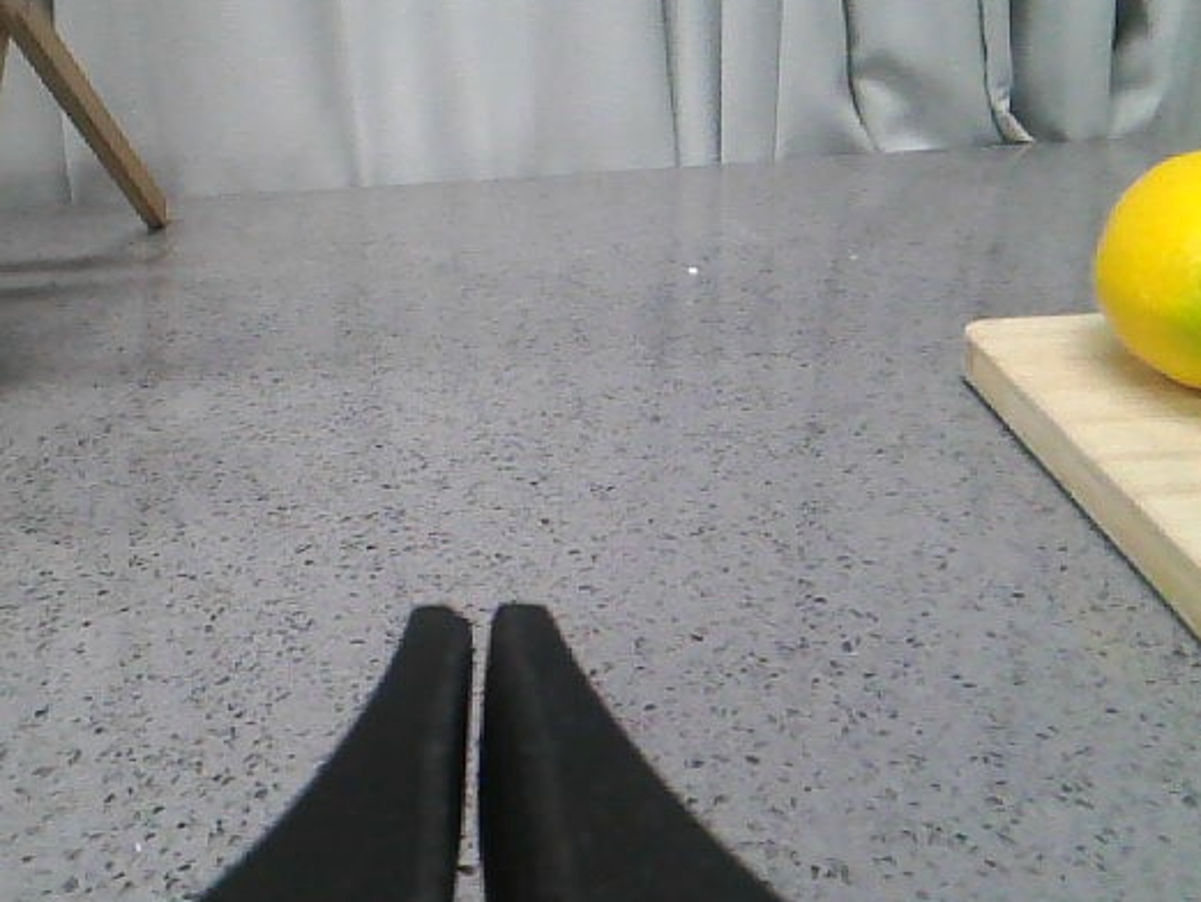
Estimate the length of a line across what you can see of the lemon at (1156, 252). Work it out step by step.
Physical size: about 6.0 cm
Edges: (1156, 167), (1156, 370)
Size in pixels = 370 - 167 = 203 px
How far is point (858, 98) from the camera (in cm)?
68.6
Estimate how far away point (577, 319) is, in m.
0.463
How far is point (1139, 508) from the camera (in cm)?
27.1
